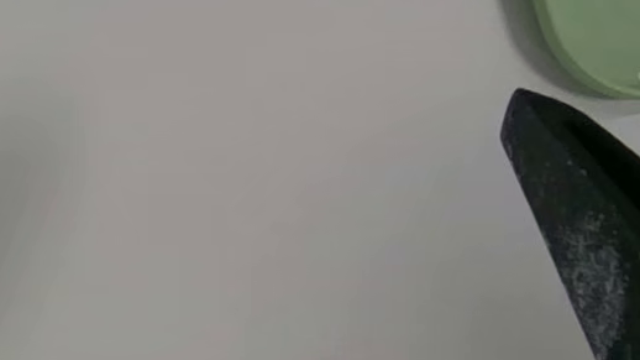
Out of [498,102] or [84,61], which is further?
[498,102]

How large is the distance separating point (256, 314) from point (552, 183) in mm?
166

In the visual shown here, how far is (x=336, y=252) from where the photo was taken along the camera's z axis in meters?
0.279

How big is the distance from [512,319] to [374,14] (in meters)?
0.115

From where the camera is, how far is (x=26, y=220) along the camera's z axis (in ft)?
0.836

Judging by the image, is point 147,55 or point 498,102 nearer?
point 147,55

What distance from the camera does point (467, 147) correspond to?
0.294 meters

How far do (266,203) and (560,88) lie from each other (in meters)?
0.114

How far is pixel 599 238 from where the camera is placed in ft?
0.353

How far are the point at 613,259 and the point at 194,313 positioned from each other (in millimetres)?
181

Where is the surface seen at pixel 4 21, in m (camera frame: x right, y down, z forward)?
(-0.109, -0.055, 0.260)

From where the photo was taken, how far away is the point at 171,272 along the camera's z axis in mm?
265

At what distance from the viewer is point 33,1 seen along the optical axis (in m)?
0.264

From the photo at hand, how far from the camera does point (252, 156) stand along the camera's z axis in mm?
276

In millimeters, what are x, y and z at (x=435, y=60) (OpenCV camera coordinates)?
(39, -43, 296)

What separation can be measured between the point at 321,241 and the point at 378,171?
1.25 inches

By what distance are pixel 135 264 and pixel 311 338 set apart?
0.064 metres

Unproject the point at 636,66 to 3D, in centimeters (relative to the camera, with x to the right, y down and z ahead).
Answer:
(10.9, -4.1, 31.0)

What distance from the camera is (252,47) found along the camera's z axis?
0.280m

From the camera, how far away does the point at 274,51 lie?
28.2 centimetres

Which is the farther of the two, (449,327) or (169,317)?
(449,327)
